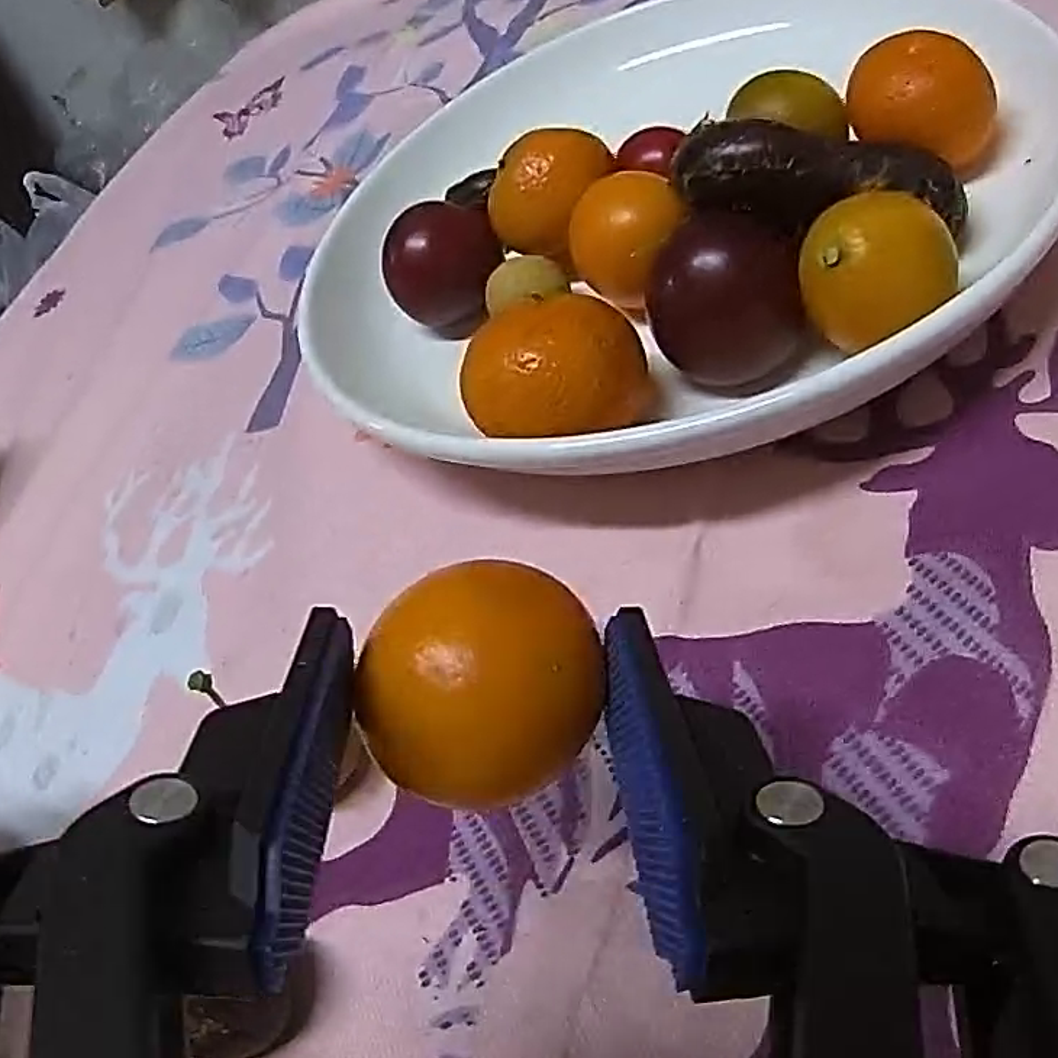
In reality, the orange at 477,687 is 35 millimeters wide.
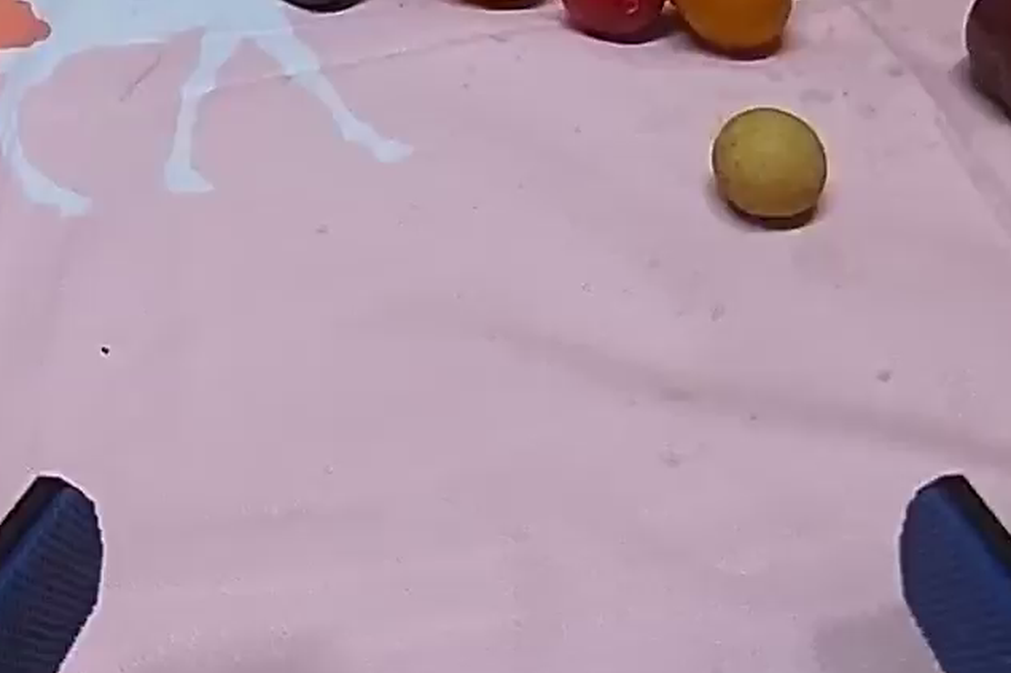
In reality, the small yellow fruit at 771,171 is 26 millimeters wide.
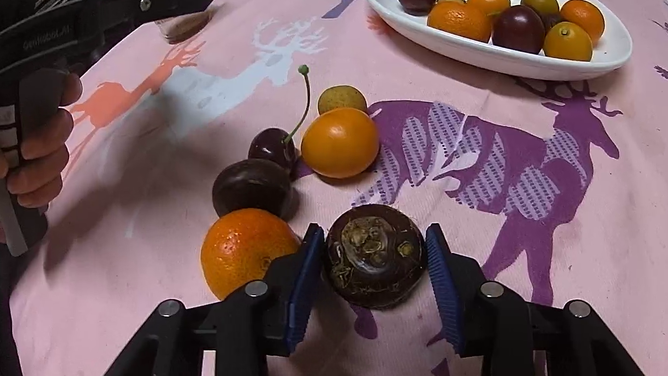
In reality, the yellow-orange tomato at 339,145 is 37 millimeters wide.
